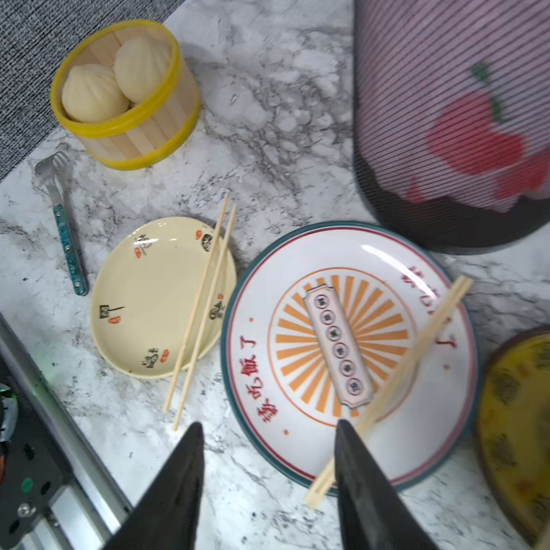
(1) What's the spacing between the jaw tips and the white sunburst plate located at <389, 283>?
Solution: ~0.210 m
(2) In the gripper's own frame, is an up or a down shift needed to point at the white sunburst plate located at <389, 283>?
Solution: down
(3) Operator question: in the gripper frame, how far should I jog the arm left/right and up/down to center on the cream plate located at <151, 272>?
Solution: left: 0.129 m / down: 0.062 m
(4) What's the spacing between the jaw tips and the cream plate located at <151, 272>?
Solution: ~0.268 m
